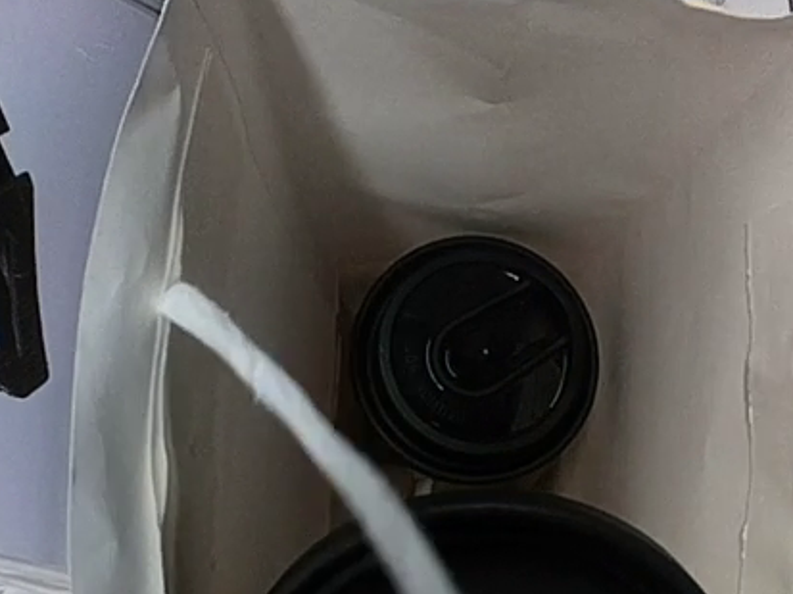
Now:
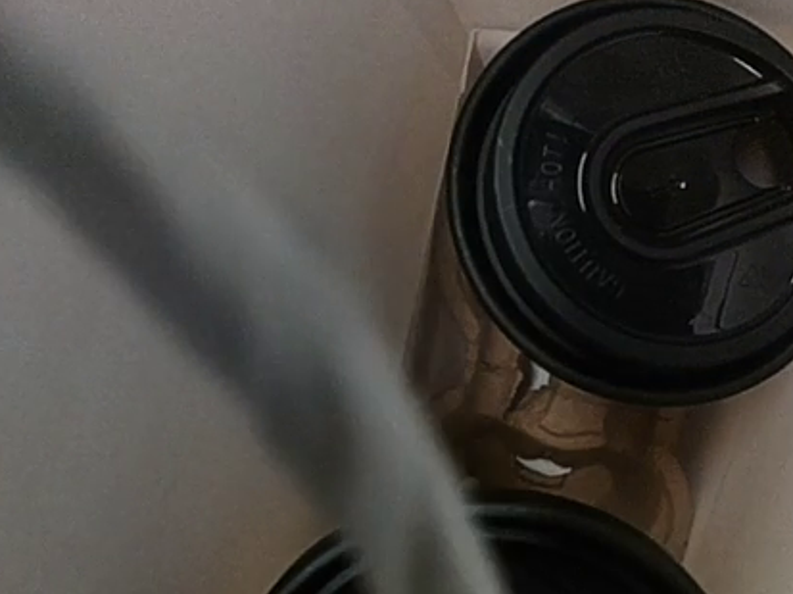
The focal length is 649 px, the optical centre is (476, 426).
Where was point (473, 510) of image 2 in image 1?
moved
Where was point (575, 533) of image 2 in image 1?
moved
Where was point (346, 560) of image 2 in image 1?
on the gripper
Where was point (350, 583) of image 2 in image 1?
on the gripper
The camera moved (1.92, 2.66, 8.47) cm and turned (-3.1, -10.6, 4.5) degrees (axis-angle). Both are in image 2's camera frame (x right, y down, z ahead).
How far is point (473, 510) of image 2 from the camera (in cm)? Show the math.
In image 1: it moved, so can't triangulate
Depth by eye ≈ 8.9 cm
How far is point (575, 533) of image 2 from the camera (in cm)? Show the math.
In image 1: it moved, so can't triangulate
Depth by eye ≈ 9.0 cm
